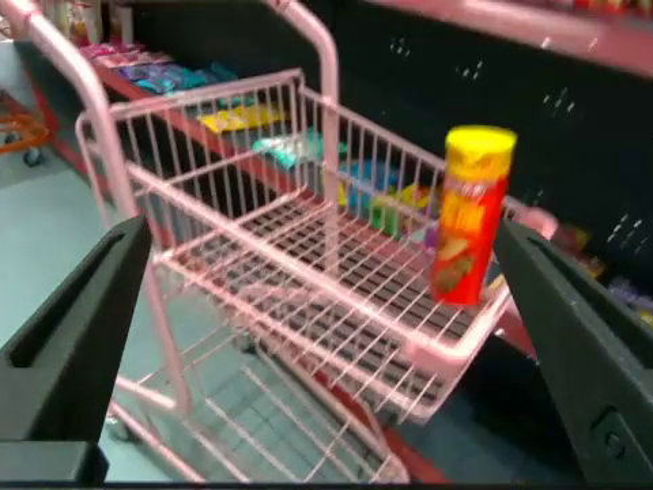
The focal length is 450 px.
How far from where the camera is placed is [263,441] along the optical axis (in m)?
0.948

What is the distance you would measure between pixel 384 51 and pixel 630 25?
0.587 metres

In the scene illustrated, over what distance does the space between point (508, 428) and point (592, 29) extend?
0.829m

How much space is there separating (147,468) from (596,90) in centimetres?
113.8

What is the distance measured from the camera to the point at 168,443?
2.984 feet

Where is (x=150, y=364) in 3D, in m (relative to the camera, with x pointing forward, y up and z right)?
(1.031, -0.289, -0.426)

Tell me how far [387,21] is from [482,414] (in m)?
0.924

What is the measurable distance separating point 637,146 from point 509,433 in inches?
25.38

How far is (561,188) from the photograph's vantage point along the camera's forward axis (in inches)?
35.99

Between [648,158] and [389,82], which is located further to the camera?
[389,82]

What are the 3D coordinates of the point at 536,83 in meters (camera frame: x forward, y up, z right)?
(0.870, 0.304, 0.395)

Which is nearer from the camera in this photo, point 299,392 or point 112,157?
point 112,157

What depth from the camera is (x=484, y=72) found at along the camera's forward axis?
0.920 meters

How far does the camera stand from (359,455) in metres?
0.956

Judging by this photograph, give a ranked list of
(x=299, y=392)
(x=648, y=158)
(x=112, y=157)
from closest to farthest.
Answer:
(x=112, y=157) → (x=648, y=158) → (x=299, y=392)

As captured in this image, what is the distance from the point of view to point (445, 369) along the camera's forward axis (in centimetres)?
34.3

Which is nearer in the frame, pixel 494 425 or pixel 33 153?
pixel 494 425

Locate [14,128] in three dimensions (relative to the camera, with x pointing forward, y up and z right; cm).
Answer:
(188.9, 52.7, -141.1)

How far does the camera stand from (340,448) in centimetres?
96.9

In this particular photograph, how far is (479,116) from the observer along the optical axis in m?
0.962

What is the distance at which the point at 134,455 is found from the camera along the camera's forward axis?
92.0cm

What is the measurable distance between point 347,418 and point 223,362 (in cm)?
32.8

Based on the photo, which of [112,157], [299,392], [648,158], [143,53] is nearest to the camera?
[112,157]
